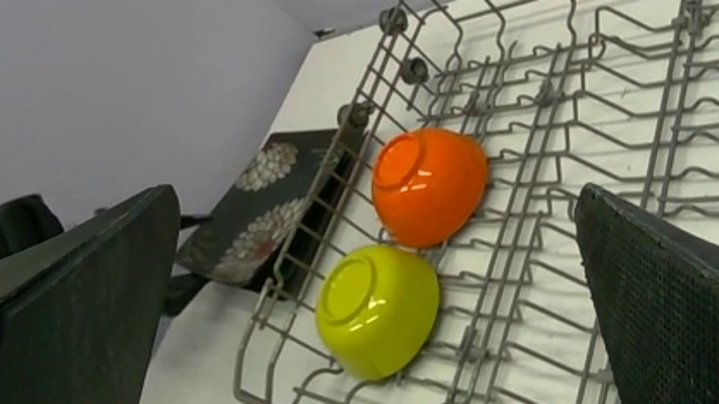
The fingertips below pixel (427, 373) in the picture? No.
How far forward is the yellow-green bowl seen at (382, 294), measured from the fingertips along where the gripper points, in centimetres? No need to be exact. The yellow-green bowl seen at (382, 294): 14 centimetres.
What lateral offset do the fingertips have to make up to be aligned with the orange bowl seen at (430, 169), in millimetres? About 45 millimetres to the right, I think.
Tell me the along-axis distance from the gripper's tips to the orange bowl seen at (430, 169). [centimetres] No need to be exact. Roughly 24 centimetres.
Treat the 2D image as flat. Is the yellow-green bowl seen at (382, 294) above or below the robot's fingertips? The yellow-green bowl seen at (382, 294) appears below the robot's fingertips in the 2D image.
